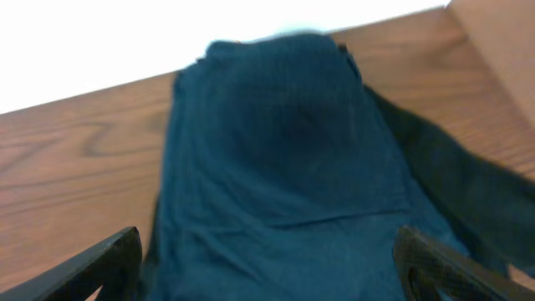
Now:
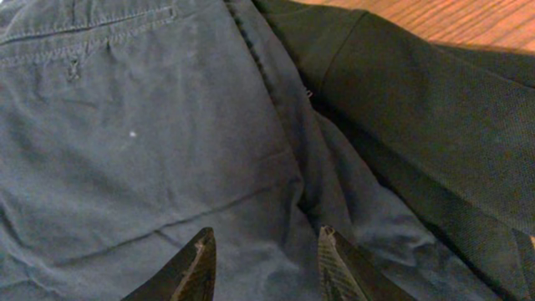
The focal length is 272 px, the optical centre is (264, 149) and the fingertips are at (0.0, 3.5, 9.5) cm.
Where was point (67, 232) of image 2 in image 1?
[274, 210]
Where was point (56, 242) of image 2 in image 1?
[267, 214]
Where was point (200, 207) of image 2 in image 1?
[359, 211]
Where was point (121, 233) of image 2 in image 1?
[309, 216]
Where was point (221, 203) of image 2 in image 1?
[372, 211]
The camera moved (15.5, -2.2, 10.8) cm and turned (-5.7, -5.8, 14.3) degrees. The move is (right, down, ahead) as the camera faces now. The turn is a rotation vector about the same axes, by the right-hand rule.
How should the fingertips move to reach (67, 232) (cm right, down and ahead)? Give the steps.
Match in image 1: (274, 210)
Lens distortion: small
Corrected for the turn = (274, 210) rotated by (5.7, 5.8, -14.3) degrees = (313, 175)
Parallax in x = 313 - 67 = 246 px
Pixels from centre = 313 - 264 = 49 px
Depth = (focal length * move right - pixels from centre * move ahead) / parallax = (272 * 15.5 - 49 * 10.8) / 246 = (4216 - 529.2) / 246 = 3686.8 / 246 = 15.0 cm
Right of the camera = (x - centre x) * depth / focal length = (67 - 264) * 15.0 / 272 = -10.9 cm
Down from the camera = (y - centre y) * depth / focal length = (232 - 149) * 15.0 / 272 = 4.6 cm
From the fingertips = (right, down, depth) - fingertips = (-10.9, 4.6, 15.0) - (0.0, 3.5, 9.5) = (-10.9, 1.1, 5.5) cm
Between the fingers? no
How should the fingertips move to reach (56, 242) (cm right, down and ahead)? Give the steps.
Match in image 1: (267, 214)
Lens distortion: small
Corrected for the turn = (267, 214) rotated by (5.7, 5.8, -14.3) degrees = (307, 181)
Parallax in x = 307 - 56 = 251 px
Pixels from centre = 307 - 264 = 43 px
Depth = (focal length * move right - pixels from centre * move ahead) / parallax = (272 * 15.5 - 43 * 10.8) / 251 = (4216 - 464.4) / 251 = 3751.6 / 251 = 14.9 cm
Right of the camera ~ -11.6 cm
Down from the camera ~ 5.2 cm
From the fingertips = (right, down, depth) - fingertips = (-11.6, 5.2, 14.9) - (0.0, 3.5, 9.5) = (-11.6, 1.7, 5.4) cm
Between the fingers? no
